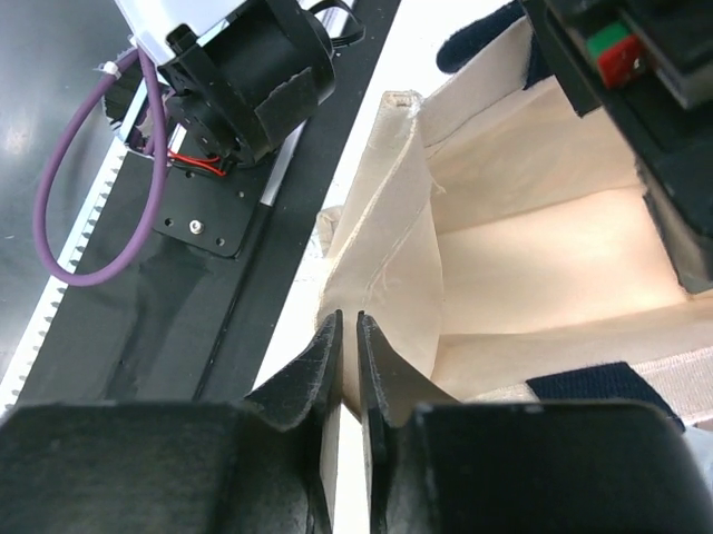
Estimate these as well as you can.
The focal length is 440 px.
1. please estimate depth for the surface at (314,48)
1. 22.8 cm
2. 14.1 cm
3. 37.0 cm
1
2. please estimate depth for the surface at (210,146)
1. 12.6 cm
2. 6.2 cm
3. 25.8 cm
3
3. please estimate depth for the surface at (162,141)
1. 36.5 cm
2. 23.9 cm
2
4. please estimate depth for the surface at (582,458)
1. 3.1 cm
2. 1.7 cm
1
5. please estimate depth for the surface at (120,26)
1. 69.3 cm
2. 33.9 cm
2
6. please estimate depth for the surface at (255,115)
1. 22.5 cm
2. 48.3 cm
1
